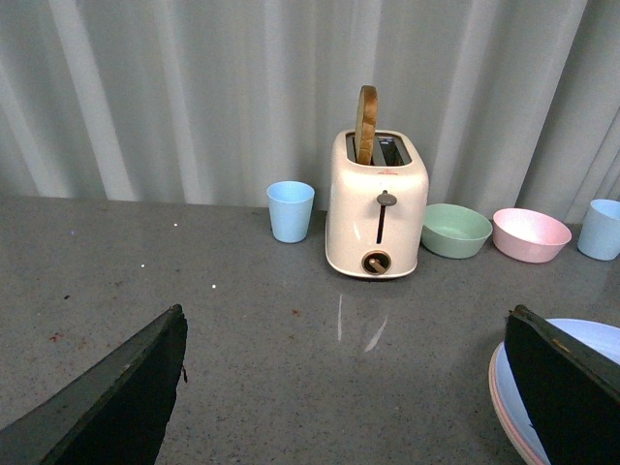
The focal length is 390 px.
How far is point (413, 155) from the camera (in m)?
0.56
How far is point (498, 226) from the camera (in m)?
0.65
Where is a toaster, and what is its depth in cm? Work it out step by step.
Location: (378, 199)
Endpoints: (329, 200), (424, 208)
Size in pixels = sqrt((424 - 329)**2 + (208 - 200)**2) = 95 px
Real size ~ 12.6 cm
Distance from the camera = focal length * real size / size in pixels = 390 * 12.6 / 95 = 51.7 cm
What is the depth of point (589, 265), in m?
0.63
